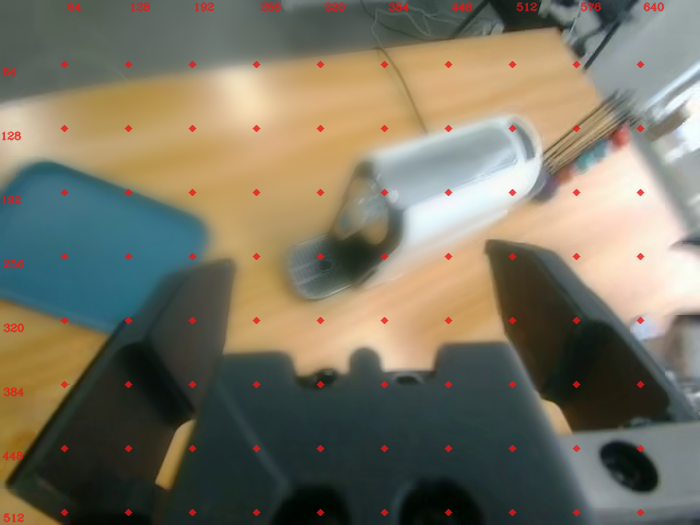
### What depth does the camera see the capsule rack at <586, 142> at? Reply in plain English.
I'd estimate 552mm.

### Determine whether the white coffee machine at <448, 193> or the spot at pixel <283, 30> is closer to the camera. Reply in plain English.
The white coffee machine at <448, 193>, it seems.

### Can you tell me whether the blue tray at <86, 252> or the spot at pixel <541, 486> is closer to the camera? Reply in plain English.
The spot at pixel <541, 486>.

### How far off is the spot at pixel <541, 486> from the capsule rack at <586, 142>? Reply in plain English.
Somewhere around 685mm.

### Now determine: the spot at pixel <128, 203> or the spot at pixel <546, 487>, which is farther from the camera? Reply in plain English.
The more distant is the spot at pixel <128, 203>.

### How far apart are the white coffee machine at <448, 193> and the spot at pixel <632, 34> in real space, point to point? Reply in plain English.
Roughly 2160mm in a straight line.

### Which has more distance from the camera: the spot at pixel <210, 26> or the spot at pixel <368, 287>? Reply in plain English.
It would be the spot at pixel <210, 26>.

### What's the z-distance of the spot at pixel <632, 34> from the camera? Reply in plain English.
Approximately 1564mm.

